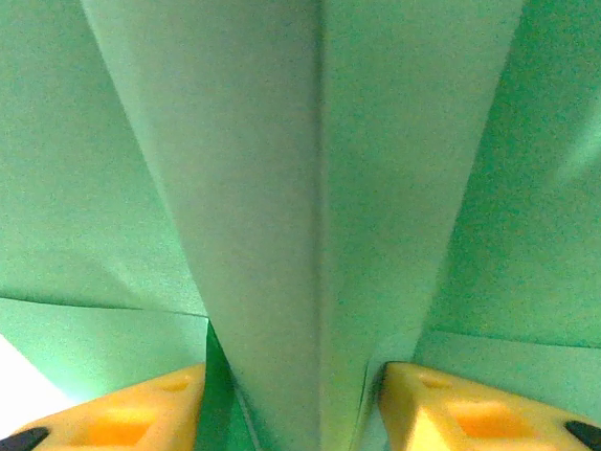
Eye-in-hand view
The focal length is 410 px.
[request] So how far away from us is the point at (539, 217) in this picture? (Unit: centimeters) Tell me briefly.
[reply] 7.1cm or so.
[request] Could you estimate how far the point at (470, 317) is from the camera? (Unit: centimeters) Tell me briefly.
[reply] The depth is 8.4cm.
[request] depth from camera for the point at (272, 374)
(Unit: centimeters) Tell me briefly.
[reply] Its depth is about 8.0cm.
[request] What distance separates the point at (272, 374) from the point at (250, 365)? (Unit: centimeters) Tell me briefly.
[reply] It comes to 0.5cm.
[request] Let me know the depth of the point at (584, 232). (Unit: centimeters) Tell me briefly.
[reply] Looks like 7.1cm.
